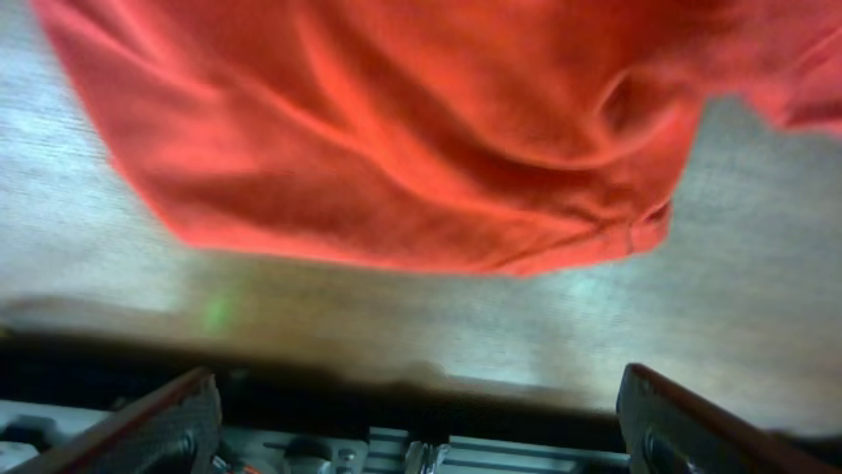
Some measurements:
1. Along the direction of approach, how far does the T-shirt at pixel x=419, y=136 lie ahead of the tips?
roughly 6.5 centimeters
